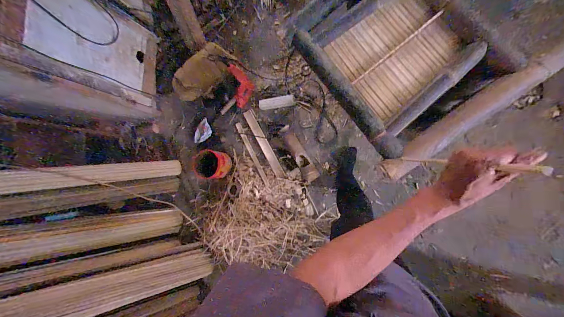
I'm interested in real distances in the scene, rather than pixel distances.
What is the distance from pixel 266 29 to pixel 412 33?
2.535 feet

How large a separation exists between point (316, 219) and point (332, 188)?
0.171 m

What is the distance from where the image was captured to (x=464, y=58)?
2.190ft

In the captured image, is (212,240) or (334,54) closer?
(334,54)

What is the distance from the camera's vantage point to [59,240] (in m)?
1.140

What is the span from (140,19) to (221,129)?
2.018ft

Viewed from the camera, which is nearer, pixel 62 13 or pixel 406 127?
pixel 406 127

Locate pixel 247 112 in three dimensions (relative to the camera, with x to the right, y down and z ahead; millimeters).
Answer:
(-182, -246, 1272)

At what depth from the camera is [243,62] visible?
125.6cm

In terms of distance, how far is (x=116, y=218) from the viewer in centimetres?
136.5

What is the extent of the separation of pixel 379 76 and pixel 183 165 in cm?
106.6

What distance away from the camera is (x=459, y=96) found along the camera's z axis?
2.190ft

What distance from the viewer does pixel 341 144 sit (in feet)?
3.880

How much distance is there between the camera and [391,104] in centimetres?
73.8

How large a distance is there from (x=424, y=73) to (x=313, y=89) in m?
0.571

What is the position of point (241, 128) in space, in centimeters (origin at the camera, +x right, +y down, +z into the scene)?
(-21.9, -16.1, 128.5)

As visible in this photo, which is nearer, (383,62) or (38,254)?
(383,62)

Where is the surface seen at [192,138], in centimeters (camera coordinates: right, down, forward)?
(-50.5, -11.5, 136.5)

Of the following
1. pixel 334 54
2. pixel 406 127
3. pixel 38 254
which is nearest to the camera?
pixel 406 127

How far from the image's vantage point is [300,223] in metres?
1.219

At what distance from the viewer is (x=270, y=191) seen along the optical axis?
49.06 inches

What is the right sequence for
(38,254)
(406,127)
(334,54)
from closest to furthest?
(406,127)
(334,54)
(38,254)

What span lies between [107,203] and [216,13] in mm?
1154
